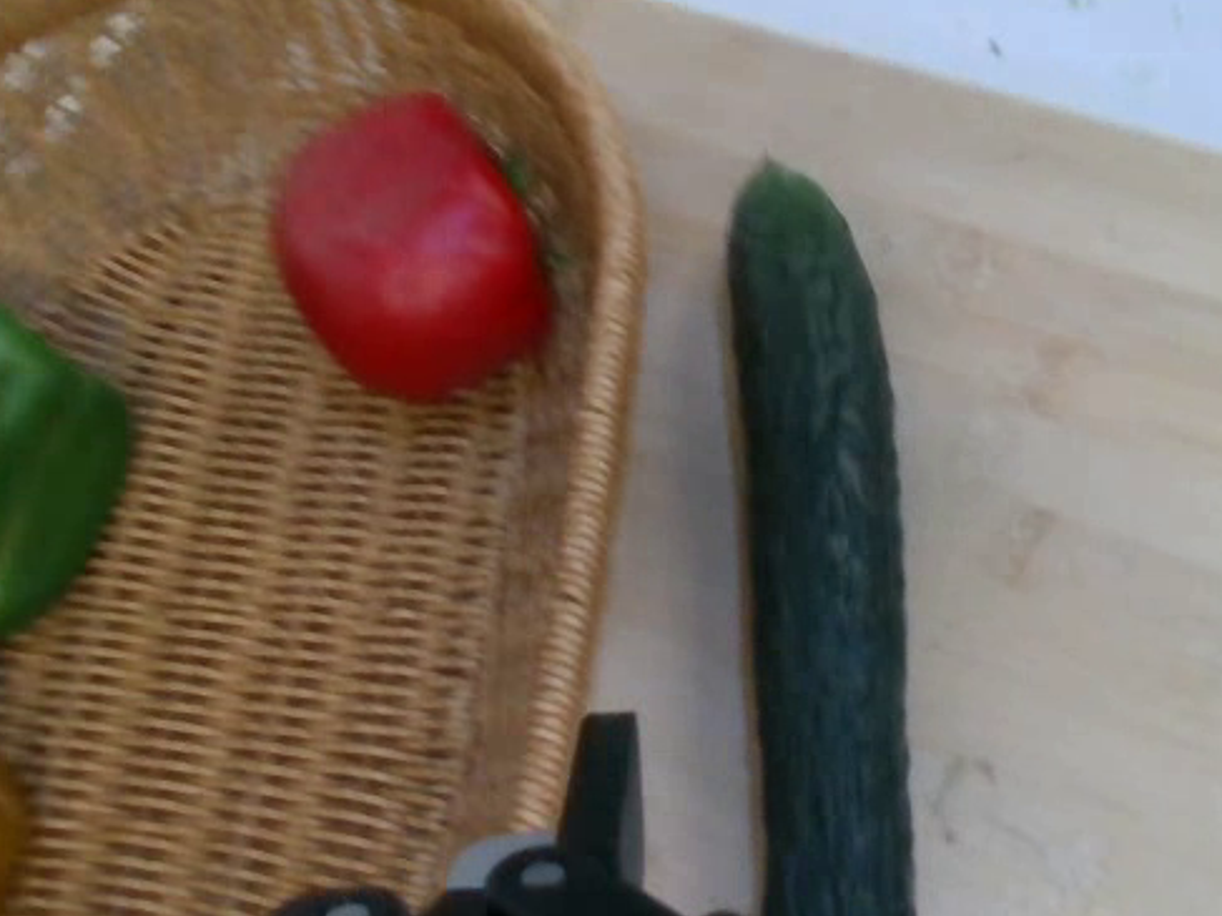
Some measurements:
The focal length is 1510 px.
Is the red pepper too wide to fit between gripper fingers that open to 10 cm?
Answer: no
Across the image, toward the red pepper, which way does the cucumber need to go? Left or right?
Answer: left
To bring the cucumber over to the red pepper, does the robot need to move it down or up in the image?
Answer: up
